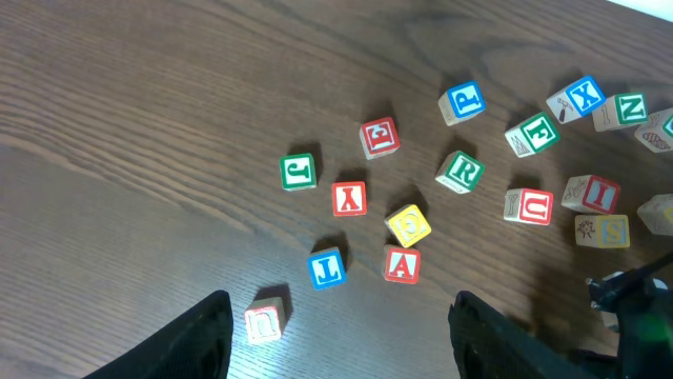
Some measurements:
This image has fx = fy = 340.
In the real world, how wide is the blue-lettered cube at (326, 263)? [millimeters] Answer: Looks like 31 millimeters.
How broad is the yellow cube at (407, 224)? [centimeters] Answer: 3.2 centimeters wide.
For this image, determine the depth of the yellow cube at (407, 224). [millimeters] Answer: Roughly 312 millimeters from the viewpoint.
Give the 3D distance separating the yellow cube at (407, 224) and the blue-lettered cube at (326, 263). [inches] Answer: About 3.2 inches, straight-line.
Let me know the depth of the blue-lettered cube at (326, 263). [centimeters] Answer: 30.9 centimeters or so.
